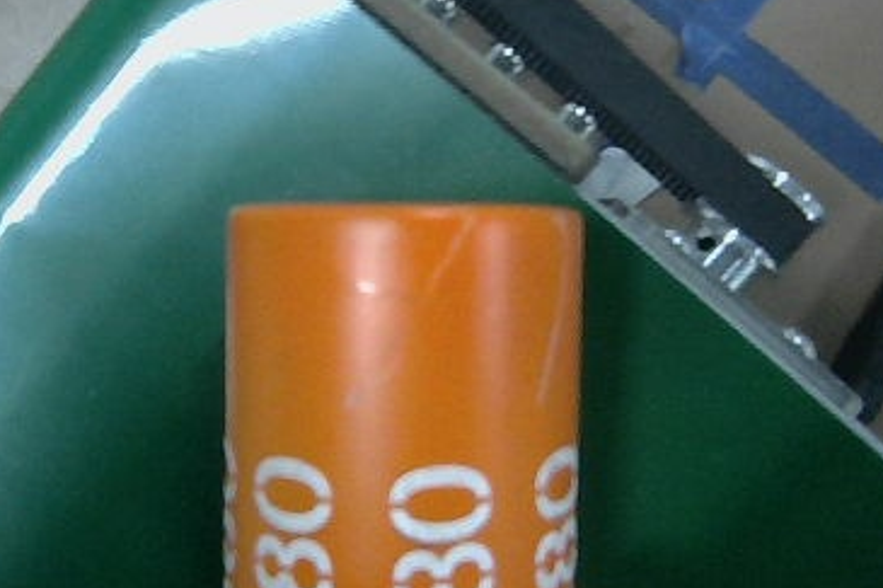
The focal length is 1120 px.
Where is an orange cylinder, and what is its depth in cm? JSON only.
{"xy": [402, 337], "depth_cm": 12.9}
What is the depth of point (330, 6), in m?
0.170
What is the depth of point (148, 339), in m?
0.176
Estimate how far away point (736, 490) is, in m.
0.169
